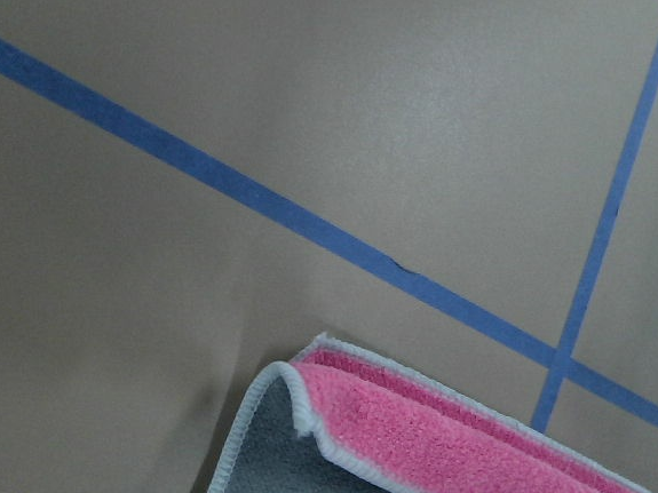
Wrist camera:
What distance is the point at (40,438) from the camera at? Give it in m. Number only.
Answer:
0.175
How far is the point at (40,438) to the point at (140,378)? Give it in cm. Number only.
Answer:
3.6
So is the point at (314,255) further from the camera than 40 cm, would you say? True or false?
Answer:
false
